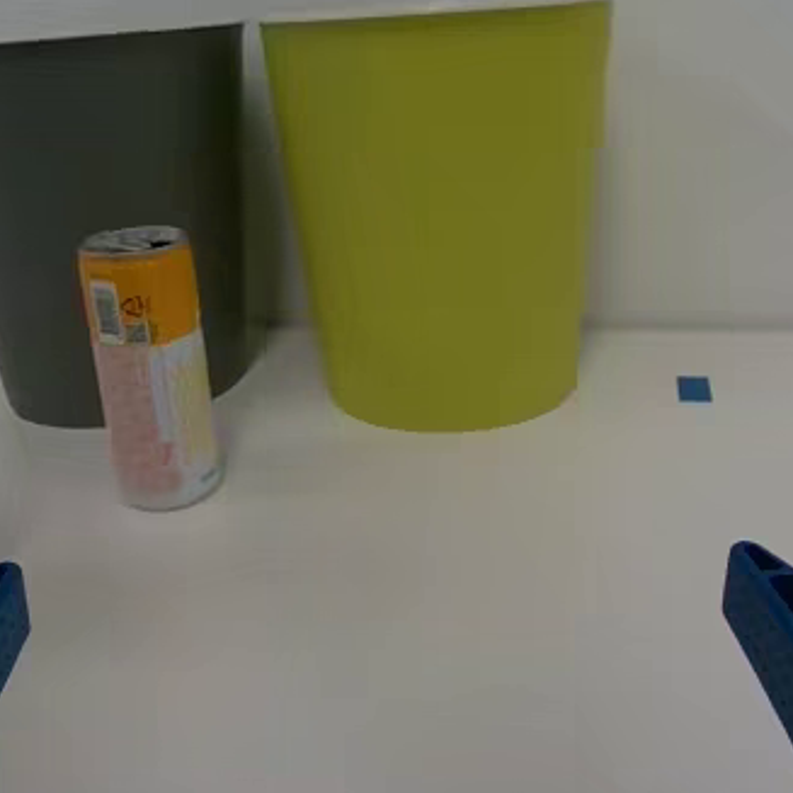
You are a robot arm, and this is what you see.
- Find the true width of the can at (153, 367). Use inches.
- 2.0 in
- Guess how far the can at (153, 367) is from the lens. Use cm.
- 44.7 cm
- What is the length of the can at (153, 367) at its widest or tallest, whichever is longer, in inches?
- 5.5 in
